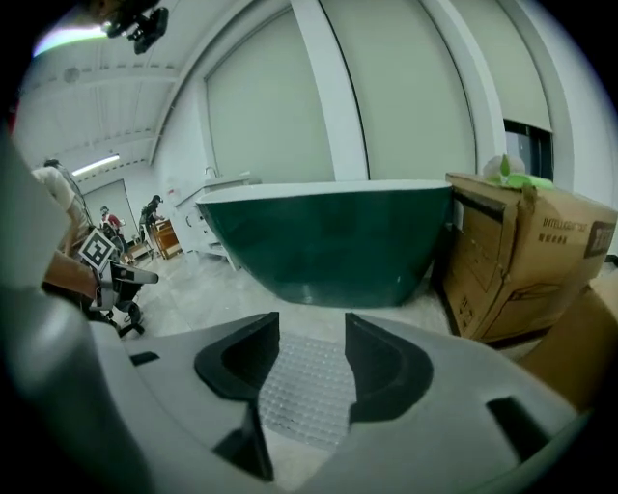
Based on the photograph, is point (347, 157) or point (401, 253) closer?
point (401, 253)

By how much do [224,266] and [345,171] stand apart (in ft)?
4.571

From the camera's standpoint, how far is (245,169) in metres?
1.401

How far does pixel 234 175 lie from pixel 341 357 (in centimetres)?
192.7

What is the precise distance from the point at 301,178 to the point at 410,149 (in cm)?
83.5

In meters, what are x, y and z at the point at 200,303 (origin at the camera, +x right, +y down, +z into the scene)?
(-0.794, 0.427, 0.870)

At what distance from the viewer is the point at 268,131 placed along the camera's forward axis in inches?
43.02

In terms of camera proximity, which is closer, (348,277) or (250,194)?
(348,277)

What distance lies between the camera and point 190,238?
1.474 meters

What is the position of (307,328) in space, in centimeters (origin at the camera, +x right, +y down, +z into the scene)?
(-1.0, 37.1, 59.2)

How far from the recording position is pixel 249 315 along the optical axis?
727 millimetres

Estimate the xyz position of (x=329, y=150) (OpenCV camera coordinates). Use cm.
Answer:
(14.6, -69.3, 95.0)

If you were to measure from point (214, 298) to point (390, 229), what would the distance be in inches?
44.81

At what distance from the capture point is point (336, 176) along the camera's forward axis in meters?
0.924

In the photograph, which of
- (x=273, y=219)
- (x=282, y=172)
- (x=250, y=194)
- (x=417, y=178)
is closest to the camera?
(x=273, y=219)

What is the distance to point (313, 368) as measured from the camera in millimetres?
423

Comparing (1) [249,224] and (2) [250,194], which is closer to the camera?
(1) [249,224]

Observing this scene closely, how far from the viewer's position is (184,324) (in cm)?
68.6

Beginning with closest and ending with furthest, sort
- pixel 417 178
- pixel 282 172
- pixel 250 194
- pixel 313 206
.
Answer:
1. pixel 313 206
2. pixel 417 178
3. pixel 250 194
4. pixel 282 172

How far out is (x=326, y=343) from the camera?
1.652 feet

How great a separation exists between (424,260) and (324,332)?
477 millimetres

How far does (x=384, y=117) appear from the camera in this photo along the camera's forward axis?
0.687 m

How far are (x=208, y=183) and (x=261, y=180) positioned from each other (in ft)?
1.830
